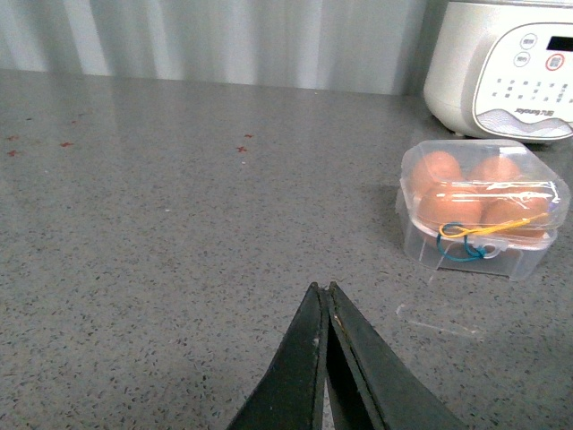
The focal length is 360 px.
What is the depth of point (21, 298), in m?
0.220
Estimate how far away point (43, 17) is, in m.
0.682
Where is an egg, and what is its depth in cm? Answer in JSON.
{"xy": [439, 167], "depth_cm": 27.7}
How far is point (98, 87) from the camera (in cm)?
65.4
